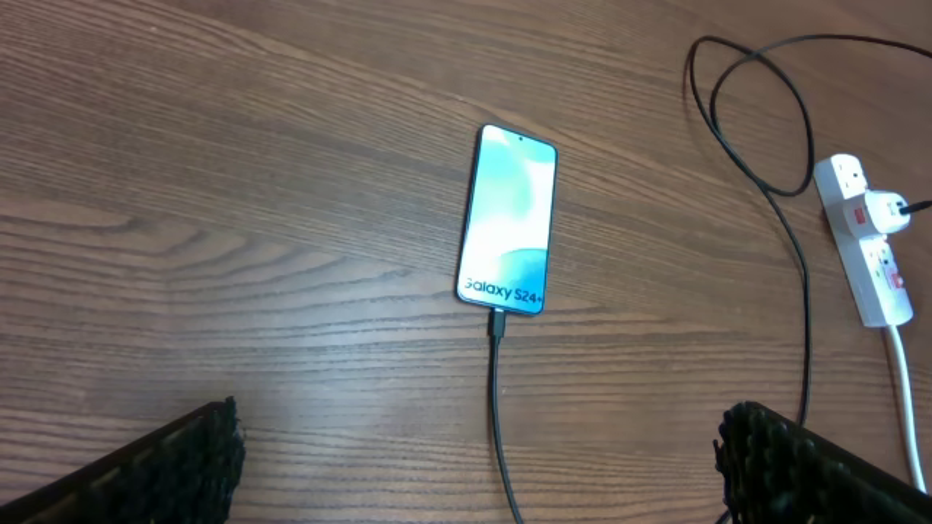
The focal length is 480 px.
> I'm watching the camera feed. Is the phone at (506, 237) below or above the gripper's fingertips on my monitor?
above
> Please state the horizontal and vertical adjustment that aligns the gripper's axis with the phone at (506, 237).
1.3 in to the right; 3.2 in down
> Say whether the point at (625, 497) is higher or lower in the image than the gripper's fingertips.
lower
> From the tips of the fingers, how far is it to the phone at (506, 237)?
11.8 in
